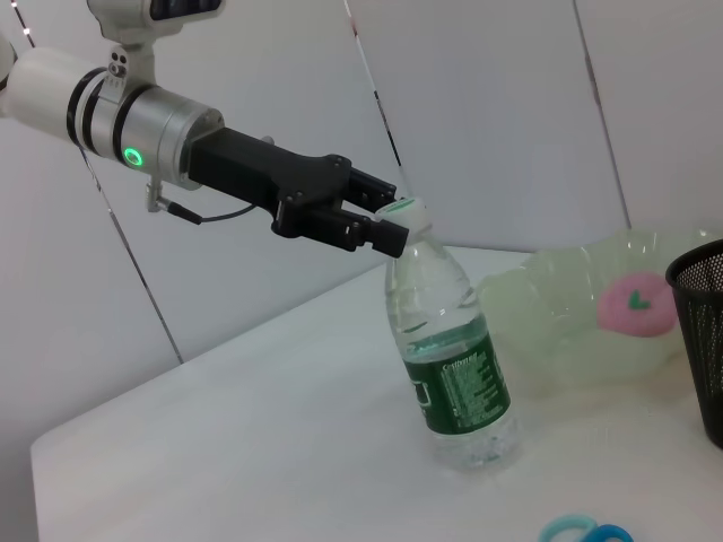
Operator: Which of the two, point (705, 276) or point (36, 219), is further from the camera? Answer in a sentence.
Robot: For point (705, 276) versus point (36, 219), the deeper object is point (36, 219).
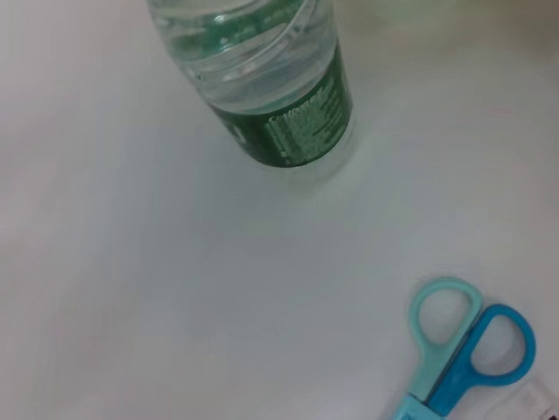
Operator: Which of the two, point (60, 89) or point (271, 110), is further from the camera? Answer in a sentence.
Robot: For point (60, 89) versus point (271, 110), the deeper object is point (60, 89).
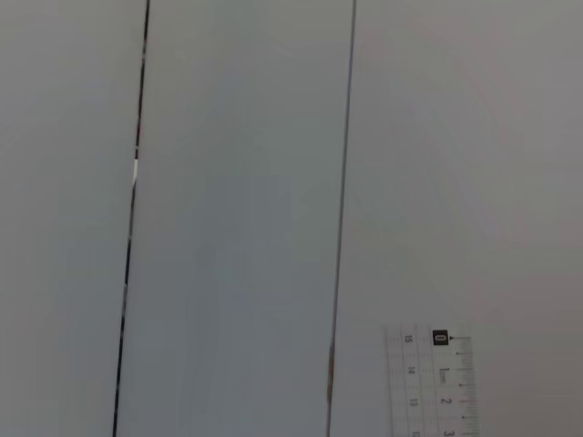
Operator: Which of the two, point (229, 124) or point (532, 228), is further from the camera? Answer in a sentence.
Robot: For point (229, 124) versus point (532, 228), the deeper object is point (229, 124).
